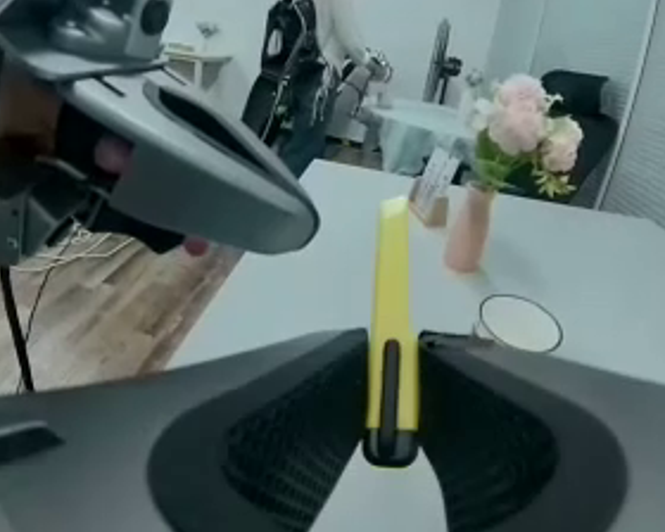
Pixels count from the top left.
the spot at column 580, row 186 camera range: 115 cm.
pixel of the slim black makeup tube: Not in this picture.
